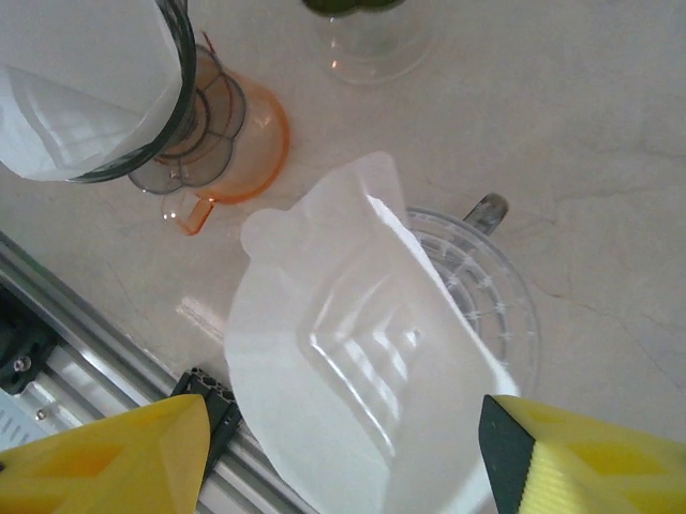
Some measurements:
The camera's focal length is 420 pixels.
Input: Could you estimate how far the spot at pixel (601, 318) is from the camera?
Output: 0.304 m
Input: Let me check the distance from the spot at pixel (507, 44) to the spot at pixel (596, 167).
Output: 0.115 m
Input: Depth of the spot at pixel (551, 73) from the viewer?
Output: 0.313 m
